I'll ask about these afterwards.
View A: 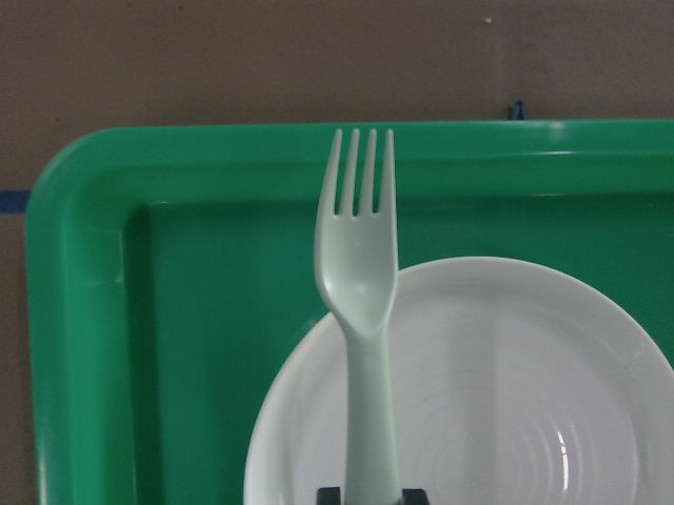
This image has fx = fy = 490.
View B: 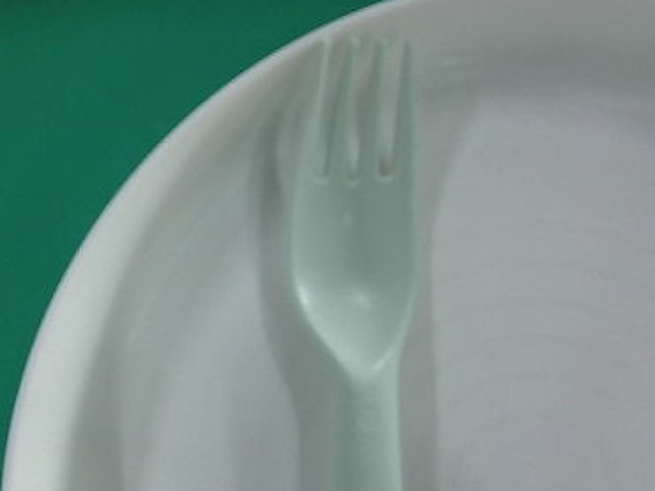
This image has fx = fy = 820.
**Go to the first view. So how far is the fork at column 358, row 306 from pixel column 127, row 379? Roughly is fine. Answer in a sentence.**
The vector from the fork at column 358, row 306 to pixel column 127, row 379 has a length of 11 centimetres.

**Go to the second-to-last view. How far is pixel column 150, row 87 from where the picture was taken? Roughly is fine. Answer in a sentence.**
Pixel column 150, row 87 is at a depth of 21 centimetres.

